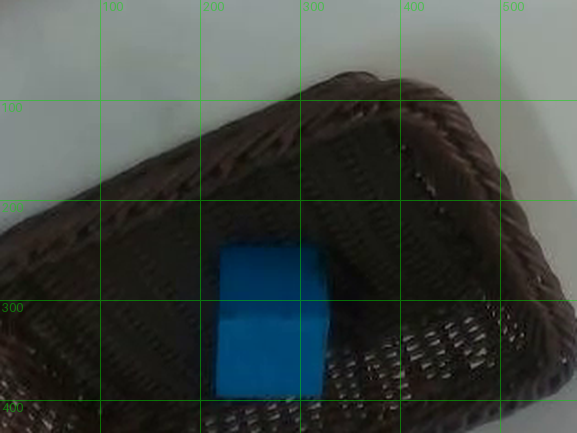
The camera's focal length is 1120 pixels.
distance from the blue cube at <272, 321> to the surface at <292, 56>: 0.118m.
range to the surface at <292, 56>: 0.500m.
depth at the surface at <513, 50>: 0.501m.
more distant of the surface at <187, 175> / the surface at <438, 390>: The surface at <438, 390>.
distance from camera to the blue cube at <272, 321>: 0.500m.
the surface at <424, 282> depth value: 0.559m.
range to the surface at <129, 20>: 0.488m.
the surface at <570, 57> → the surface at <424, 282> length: 0.133m.
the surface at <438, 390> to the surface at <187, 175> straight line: 0.177m.
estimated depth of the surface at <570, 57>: 0.504m.
